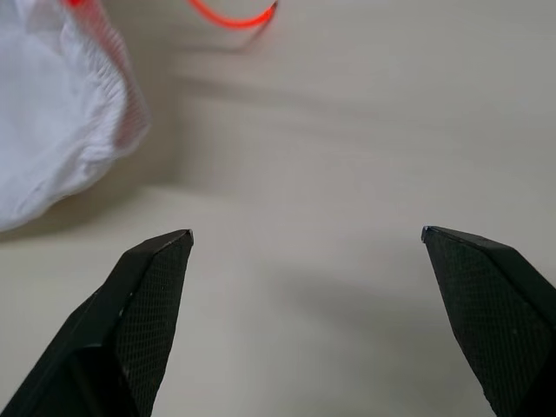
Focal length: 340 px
Operator: I want to know how far the spot at (272, 14) is from the camera.
Options: 0.362 metres | 0.245 metres
Robot: 0.245 metres
Operator: How far apart are the spot at (161, 306) and the spot at (272, 14) in real space, point to point?
Options: 0.059 metres | 0.118 metres | 0.029 metres | 0.236 metres
Robot: 0.236 metres
Operator: What's the camera's distance to the spot at (136, 393)?
Options: 0.037 metres | 0.022 metres | 0.013 metres | 0.063 metres
Robot: 0.063 metres
Operator: Distance of the spot at (153, 260) from camera < 0.04 metres?
Options: No | Yes
Robot: No
Operator: Less than 0.04 metres from the camera: is that where the spot at (528, 300) is?
Options: Yes | No
Robot: No
